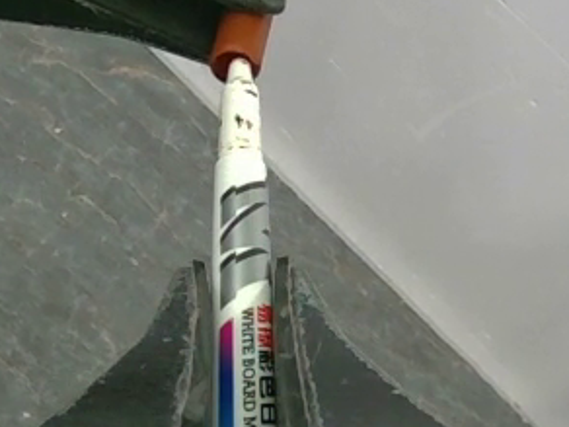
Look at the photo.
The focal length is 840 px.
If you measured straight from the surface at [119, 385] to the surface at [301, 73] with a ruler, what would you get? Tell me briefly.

Approximately 0.651 metres.

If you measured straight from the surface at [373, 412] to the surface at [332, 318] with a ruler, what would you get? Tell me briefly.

Approximately 0.597 metres.

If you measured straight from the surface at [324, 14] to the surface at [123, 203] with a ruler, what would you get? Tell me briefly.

Approximately 0.229 metres.

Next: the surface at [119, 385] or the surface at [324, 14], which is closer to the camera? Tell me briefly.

Closer: the surface at [119, 385]

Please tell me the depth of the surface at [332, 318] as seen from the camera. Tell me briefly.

Depth: 0.675 metres.

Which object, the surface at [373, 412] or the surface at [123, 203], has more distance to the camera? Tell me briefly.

The surface at [123, 203] is deeper.

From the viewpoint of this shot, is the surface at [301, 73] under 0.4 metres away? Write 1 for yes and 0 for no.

0

